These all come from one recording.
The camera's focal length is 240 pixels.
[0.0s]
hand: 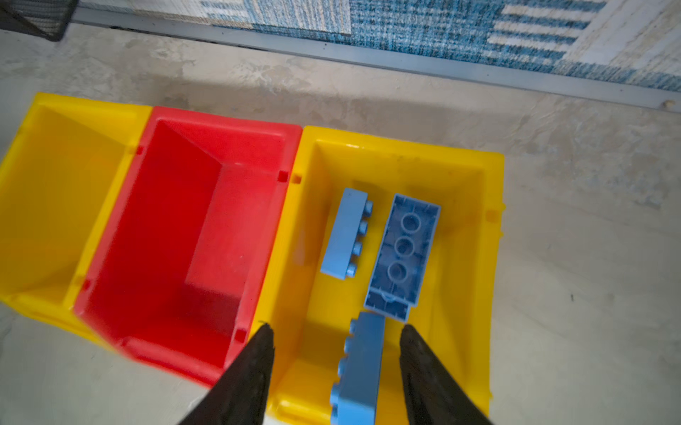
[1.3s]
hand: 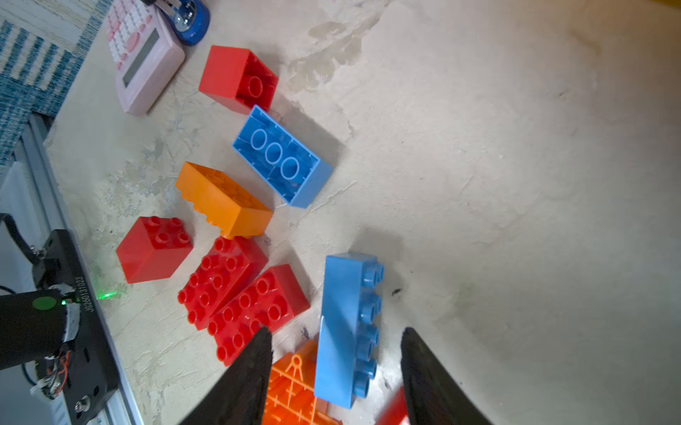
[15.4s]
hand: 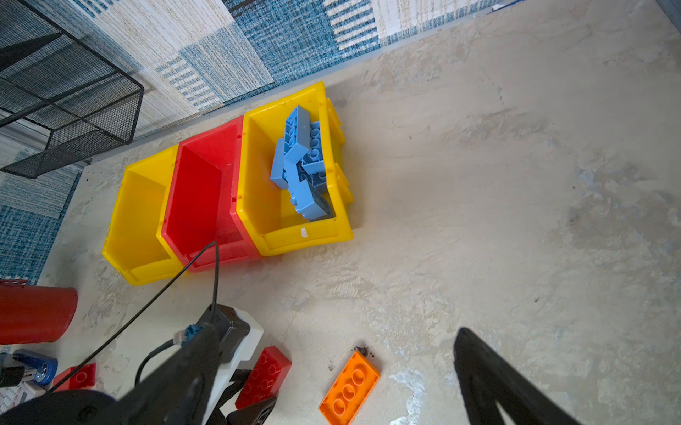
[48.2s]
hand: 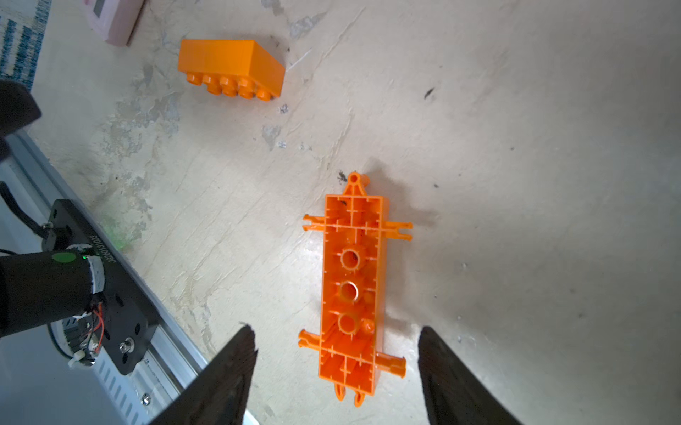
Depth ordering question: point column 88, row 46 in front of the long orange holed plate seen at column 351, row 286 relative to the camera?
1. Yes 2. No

2. No

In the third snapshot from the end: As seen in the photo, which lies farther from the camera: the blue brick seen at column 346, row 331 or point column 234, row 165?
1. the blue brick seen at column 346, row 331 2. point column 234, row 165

2. point column 234, row 165

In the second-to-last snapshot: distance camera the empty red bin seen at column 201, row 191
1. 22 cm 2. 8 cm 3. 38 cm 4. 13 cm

3. 38 cm

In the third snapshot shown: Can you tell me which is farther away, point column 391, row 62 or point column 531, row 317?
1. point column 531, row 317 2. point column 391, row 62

2. point column 391, row 62

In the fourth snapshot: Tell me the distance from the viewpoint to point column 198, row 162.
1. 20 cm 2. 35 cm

1. 20 cm

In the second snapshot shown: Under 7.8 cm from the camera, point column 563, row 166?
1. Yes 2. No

2. No

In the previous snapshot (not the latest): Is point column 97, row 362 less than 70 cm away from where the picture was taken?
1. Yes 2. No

1. Yes

